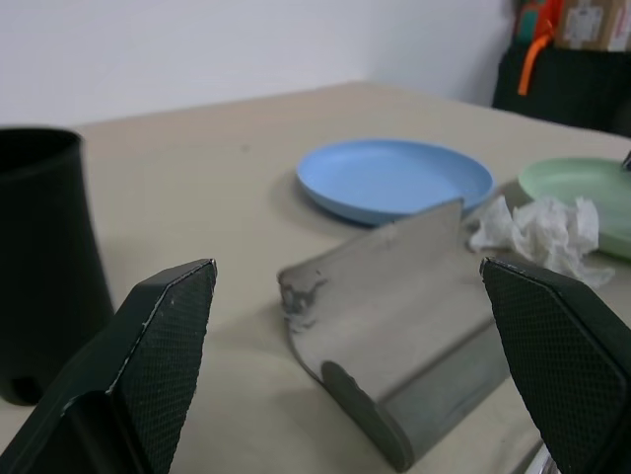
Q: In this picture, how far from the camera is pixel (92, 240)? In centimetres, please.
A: 18.9
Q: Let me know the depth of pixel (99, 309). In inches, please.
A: 7.9
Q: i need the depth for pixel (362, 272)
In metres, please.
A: 0.237
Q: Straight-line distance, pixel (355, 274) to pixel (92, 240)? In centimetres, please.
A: 14.1
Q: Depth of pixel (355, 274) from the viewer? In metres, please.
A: 0.233
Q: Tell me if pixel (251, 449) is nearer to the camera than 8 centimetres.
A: no
